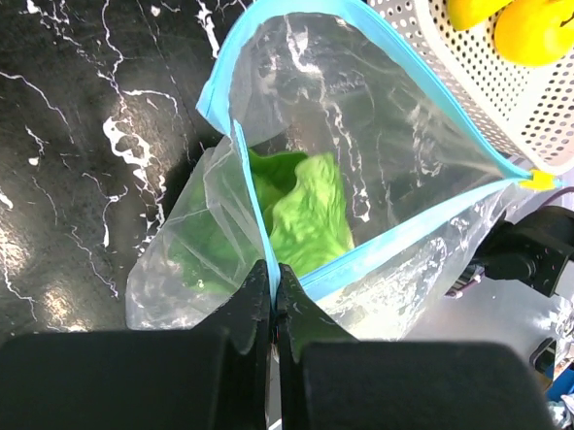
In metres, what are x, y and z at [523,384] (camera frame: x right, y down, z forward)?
(0.020, 0.015, 0.032)

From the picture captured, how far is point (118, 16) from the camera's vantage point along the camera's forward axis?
261 mm

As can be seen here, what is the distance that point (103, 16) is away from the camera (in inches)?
10.10

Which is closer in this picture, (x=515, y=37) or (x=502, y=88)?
(x=515, y=37)

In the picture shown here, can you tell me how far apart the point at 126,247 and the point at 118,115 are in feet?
0.34

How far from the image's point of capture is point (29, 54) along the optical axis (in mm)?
242

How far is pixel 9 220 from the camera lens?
0.26 metres

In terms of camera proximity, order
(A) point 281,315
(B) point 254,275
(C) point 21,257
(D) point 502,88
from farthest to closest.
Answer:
1. (D) point 502,88
2. (C) point 21,257
3. (B) point 254,275
4. (A) point 281,315

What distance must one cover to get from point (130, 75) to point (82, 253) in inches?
5.49

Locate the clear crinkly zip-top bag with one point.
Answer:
(378, 141)

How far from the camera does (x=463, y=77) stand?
0.32 metres

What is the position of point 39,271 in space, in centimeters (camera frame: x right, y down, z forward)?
(-18.4, 4.2, 27.5)

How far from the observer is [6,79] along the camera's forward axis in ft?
0.78

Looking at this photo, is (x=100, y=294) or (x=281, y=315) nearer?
(x=281, y=315)

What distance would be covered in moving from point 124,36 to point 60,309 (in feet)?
0.69

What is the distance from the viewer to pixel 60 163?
26.5cm

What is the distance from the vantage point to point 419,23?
11.31 inches

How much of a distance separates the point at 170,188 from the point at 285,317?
0.24m
